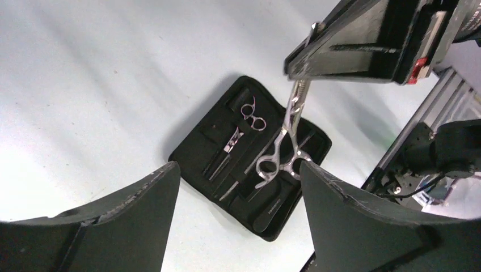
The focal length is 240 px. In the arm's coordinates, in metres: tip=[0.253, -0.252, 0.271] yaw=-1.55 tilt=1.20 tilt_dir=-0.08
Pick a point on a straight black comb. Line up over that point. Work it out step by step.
Straight black comb: pixel (274, 209)
Going straight down, the gripper lands at: (203, 197)
Offset right in the picture ≈ 0.112 m
Offset up in the picture ≈ -0.019 m
Picture right, in the arm's axes = (cos(yaw), sin(yaw)) = (cos(-1.55), sin(-1.55)) = (0.021, -1.000)
Picture up, in the arm's axes = (-sin(yaw), cos(yaw)) = (1.000, 0.021)
Move = offset right × picture right + offset up × picture up = 0.112 × (0.021, -1.000) + (-0.019) × (1.000, 0.021) = (-0.017, -0.112) m
Goal = tip + move = (0.253, -0.252) + (-0.017, -0.112) = (0.236, -0.364) m
Length of the move = √((-0.017)² + (-0.112)²) = 0.113 m
Lined up before the move (within 0.02 m)? 0.113 ≥ 0.02, so no
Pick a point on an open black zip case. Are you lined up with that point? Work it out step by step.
Open black zip case: pixel (195, 148)
Going straight down, the gripper lands at: (203, 197)
Offset right in the picture ≈ -0.016 m
Offset up in the picture ≈ 0.075 m
Picture right, in the arm's axes = (cos(yaw), sin(yaw)) = (cos(-1.55), sin(-1.55)) = (0.021, -1.000)
Picture up, in the arm's axes = (-sin(yaw), cos(yaw)) = (1.000, 0.021)
Move = offset right × picture right + offset up × picture up = -0.016 × (0.021, -1.000) + 0.075 × (1.000, 0.021) = (0.075, 0.018) m
Goal = tip + move = (0.253, -0.252) + (0.075, 0.018) = (0.328, -0.234) m
Length of the move = √(0.075² + 0.018²) = 0.077 m
Lined up (within 0.02 m)? 0.077 ≥ 0.02, so no
